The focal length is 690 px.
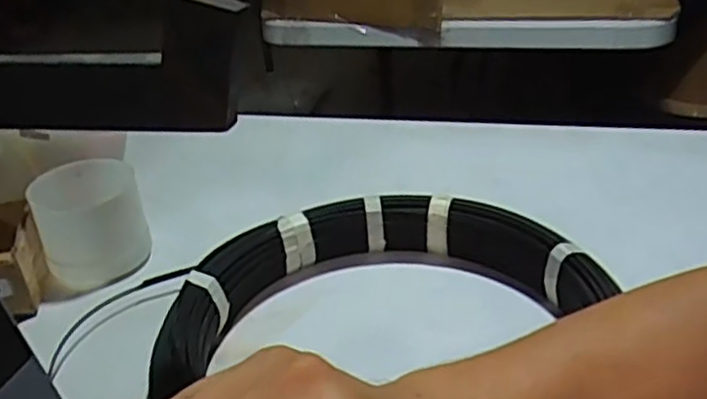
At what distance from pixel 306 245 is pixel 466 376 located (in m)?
0.248

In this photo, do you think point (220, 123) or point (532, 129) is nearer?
point (220, 123)

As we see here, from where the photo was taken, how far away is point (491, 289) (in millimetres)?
516

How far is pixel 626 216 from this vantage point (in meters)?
0.668

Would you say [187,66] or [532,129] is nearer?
[187,66]

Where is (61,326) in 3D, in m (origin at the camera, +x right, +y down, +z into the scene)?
(-0.218, 0.094, 0.515)

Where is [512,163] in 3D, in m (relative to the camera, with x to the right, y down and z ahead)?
(0.160, -0.036, 0.696)

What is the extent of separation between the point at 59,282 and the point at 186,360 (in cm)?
21.2

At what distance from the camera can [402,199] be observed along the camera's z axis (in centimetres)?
54.4

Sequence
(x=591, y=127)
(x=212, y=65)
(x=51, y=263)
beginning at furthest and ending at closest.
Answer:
(x=591, y=127), (x=51, y=263), (x=212, y=65)

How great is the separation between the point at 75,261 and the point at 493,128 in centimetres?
44.8

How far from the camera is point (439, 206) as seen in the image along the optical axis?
53.4cm

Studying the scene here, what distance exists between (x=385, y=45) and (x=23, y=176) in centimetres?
72.1

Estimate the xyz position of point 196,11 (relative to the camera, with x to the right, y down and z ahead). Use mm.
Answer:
(-74, -89, 326)

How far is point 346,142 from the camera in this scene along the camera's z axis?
76.6 centimetres

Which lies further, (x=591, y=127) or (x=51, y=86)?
(x=591, y=127)

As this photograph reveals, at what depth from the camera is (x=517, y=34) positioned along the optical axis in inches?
44.29

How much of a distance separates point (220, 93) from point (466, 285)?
0.263m

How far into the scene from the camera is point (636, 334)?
0.311 metres

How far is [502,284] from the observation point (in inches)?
20.35

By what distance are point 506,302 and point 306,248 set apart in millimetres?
154

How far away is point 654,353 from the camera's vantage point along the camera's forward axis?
30.2cm

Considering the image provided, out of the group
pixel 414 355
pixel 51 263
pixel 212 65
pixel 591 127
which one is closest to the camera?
pixel 212 65
